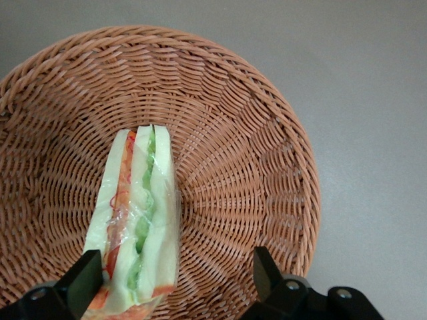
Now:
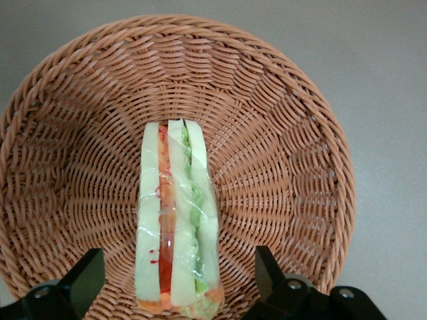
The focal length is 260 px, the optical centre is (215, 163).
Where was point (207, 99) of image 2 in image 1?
[177, 105]
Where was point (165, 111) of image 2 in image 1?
[137, 117]
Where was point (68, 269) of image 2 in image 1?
[44, 278]
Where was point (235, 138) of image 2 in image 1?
[206, 141]
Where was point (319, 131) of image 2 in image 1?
[283, 132]
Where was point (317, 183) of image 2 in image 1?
[285, 182]
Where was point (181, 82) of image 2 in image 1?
[152, 89]
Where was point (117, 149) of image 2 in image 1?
[91, 156]
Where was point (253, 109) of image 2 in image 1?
[222, 113]
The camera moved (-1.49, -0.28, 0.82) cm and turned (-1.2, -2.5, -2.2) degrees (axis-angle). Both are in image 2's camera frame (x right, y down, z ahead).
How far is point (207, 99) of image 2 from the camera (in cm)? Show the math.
Match in image 1: (177, 105)
Lens distortion: small
Without the rotation = (177, 105) rotated by (1.2, 2.5, 2.2) degrees = (191, 98)
Disparity in x = 191 - 207 = -16 px
Pixels from centre = 191 - 215 = -24 px
Depth = (focal length · move right - pixels from centre · move ahead) / disparity = (260 · (-1.49) - (-24) · 0.82) / (-16) = (-387.4 - (-19.68)) / (-16) = -367.72 / (-16) = 23.0 cm
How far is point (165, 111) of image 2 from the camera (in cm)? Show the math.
Match in image 1: (137, 117)
Lens distortion: small
Without the rotation = (137, 117) rotated by (1.2, 2.5, 2.2) degrees = (151, 109)
Disparity in x = 151 - 165 = -14 px
Pixels from centre = 151 - 215 = -64 px
Depth = (focal length · move right - pixels from centre · move ahead) / disparity = (260 · (-1.49) - (-64) · 0.82) / (-14) = (-387.4 - (-52.48)) / (-14) = -334.92 / (-14) = 23.9 cm
